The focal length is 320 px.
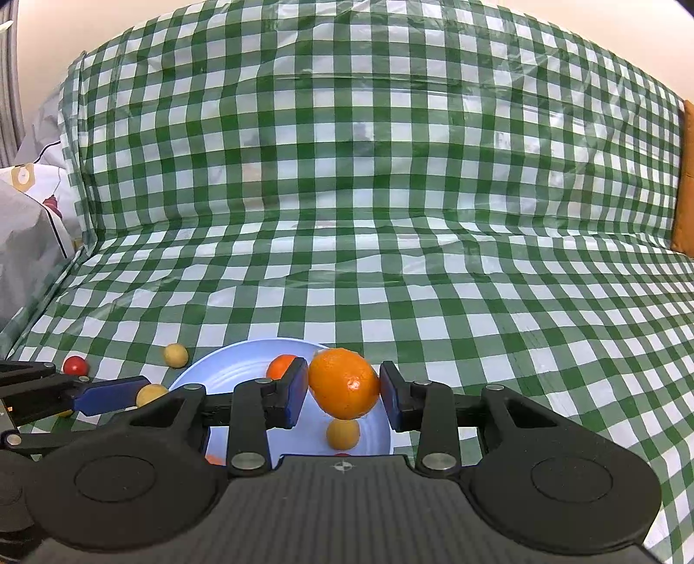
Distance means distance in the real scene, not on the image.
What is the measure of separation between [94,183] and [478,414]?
67.6 centimetres

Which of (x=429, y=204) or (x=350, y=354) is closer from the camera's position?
(x=350, y=354)

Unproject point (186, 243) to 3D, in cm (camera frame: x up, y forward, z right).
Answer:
(7.8, 48.5, -25.9)

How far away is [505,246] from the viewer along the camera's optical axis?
0.453 m

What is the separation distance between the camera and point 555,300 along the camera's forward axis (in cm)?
37.8

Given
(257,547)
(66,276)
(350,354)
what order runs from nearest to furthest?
(257,547)
(350,354)
(66,276)

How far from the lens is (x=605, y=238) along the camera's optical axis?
47.9 centimetres

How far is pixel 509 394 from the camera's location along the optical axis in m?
0.085

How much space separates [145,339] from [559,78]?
31.17 inches

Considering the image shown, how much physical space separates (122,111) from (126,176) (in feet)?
0.411

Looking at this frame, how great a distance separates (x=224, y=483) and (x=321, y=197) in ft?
1.667

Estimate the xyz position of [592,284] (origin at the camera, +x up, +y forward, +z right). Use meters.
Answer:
(0.010, 0.408, 0.398)

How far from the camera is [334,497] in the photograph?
0.158 feet

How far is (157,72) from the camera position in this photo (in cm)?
39.9

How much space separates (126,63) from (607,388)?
87.9 centimetres

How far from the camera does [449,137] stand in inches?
18.52

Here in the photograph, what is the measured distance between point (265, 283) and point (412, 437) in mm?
257

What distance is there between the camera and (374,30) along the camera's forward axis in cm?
39.5

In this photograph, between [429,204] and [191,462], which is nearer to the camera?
[191,462]

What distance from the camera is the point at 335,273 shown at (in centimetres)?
41.9

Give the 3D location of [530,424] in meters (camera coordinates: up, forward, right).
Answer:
(-0.036, 0.072, 0.051)

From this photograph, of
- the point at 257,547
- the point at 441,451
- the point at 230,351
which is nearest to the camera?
the point at 257,547

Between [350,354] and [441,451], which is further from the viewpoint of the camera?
[350,354]
